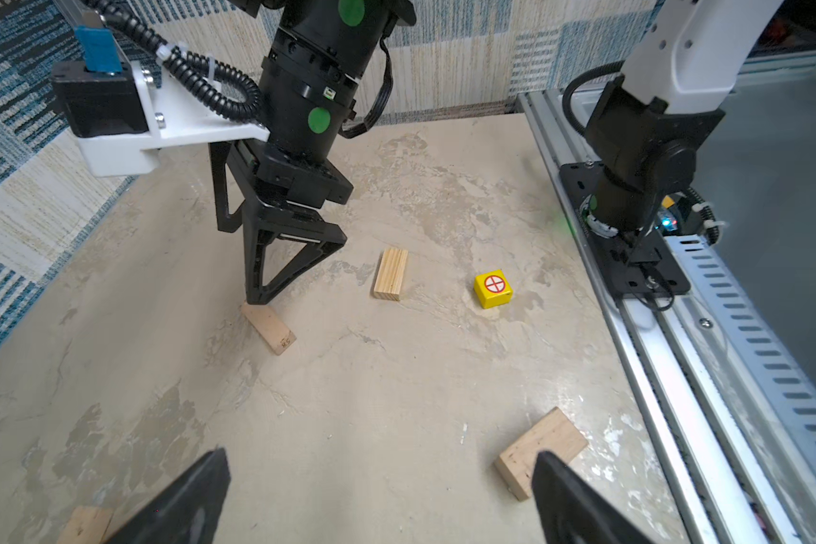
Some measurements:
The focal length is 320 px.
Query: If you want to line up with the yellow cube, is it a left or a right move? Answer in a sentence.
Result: The answer is right.
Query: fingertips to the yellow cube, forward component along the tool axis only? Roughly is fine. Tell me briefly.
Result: Roughly 9 in.
